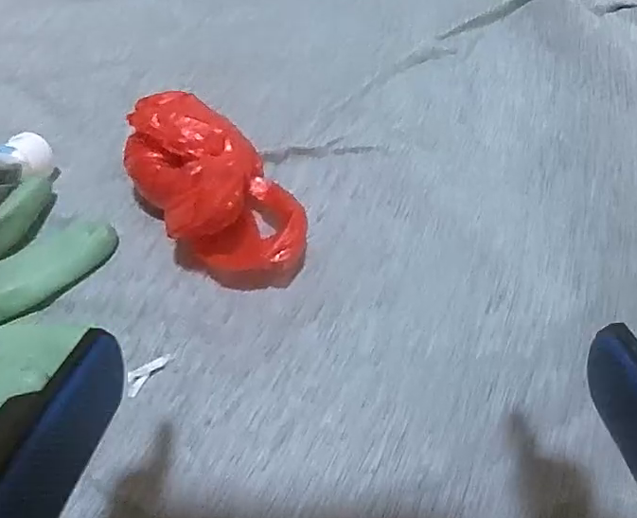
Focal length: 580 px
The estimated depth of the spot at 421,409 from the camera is 171 millimetres.
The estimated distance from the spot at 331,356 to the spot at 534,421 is 68 millimetres.
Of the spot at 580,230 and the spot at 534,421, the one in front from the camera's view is the spot at 534,421.
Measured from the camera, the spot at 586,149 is 222 millimetres away.
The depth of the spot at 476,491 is 149 millimetres.
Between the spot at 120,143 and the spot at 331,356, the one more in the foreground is the spot at 331,356.
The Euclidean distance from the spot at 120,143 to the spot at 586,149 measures 221 millimetres.
